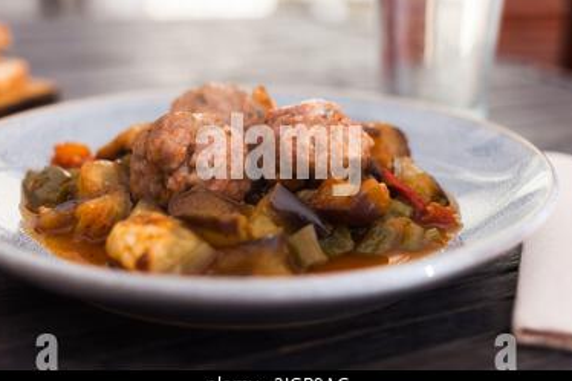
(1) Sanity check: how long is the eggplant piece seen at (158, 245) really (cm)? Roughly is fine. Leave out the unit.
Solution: 4
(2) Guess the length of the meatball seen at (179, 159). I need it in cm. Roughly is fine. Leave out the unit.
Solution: 4
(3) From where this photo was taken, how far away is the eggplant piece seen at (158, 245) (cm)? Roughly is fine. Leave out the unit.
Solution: 43
